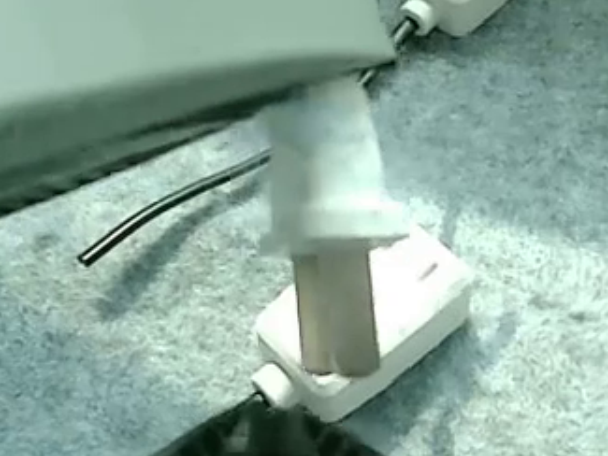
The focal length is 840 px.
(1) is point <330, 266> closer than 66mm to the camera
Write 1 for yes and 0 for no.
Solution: 0
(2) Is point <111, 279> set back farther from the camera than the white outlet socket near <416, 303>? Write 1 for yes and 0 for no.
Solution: 1
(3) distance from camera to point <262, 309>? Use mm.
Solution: approx. 217mm
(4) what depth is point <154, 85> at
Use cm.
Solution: approx. 7.0cm
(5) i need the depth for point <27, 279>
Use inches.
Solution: approx. 9.0in
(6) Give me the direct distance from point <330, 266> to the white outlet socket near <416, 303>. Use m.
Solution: approx. 0.084m
